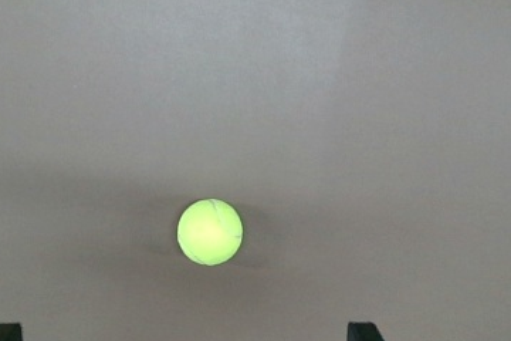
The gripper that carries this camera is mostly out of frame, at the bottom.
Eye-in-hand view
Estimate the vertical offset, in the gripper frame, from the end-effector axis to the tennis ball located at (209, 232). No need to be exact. 0.07 meters down
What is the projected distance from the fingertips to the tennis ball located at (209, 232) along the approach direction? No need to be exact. 0.37 meters
